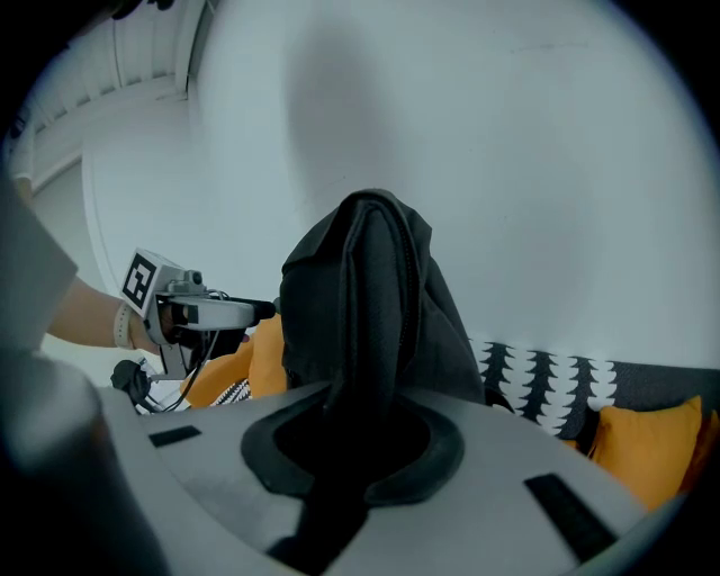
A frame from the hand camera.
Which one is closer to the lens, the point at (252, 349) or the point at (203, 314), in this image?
It looks like the point at (203, 314) is nearer.
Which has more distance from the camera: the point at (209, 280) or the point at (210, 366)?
The point at (209, 280), it's more distant.
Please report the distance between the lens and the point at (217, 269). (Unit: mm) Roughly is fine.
About 1011 mm.
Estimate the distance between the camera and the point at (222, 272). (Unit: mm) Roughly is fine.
1048 mm, roughly.
